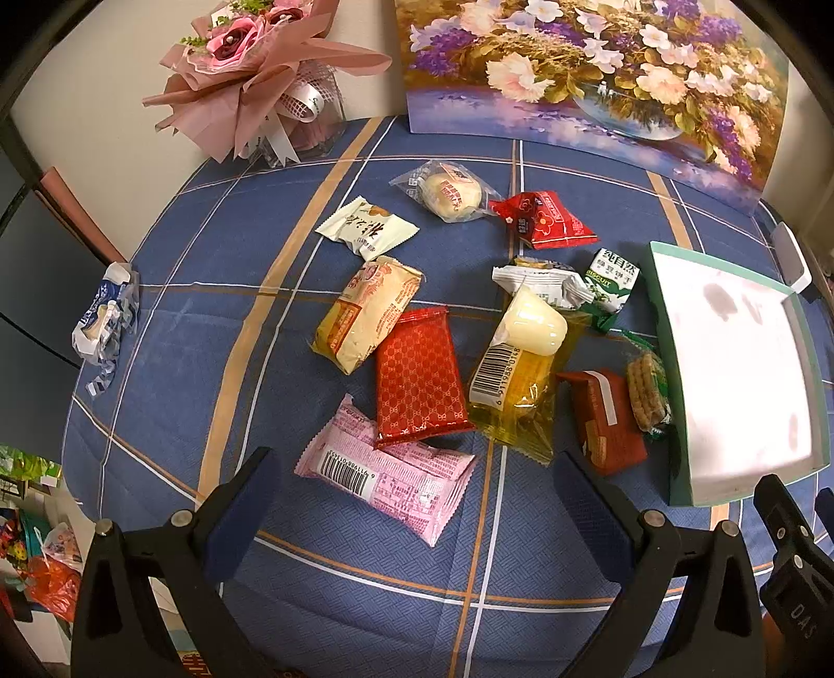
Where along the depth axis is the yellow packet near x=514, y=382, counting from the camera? ~18.5 cm
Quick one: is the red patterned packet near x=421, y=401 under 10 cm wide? Yes
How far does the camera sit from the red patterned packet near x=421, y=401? ~20.1 cm
